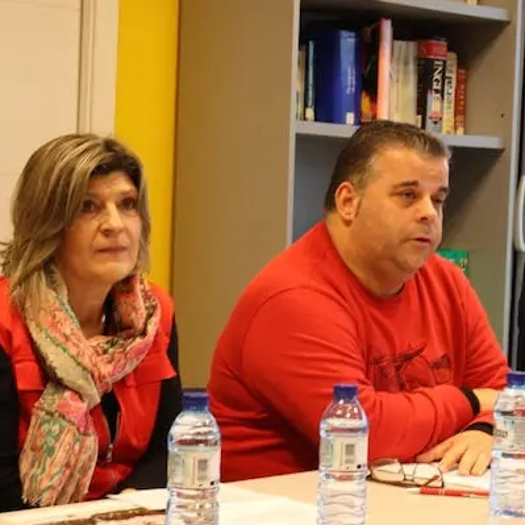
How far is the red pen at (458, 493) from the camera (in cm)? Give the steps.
Edge pixels: (418, 490), (488, 494)
True size across the view ≈ 11.3 cm
Size in pixels = √((488 - 418)² + (494 - 490)²) = 70 px
Focal length ≈ 1430 px
Distance from the camera = focal length · true size / size in pixels = 1430 · 11.3 / 70 = 230.8 cm
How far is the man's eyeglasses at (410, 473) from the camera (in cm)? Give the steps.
Edge pixels: (368, 469), (442, 477)
True size across the view ≈ 12.6 cm
Size in pixels = √((442 - 368)² + (477 - 469)²) = 74 px
Distance from the camera = focal length · true size / size in pixels = 1430 · 12.6 / 74 = 243.5 cm
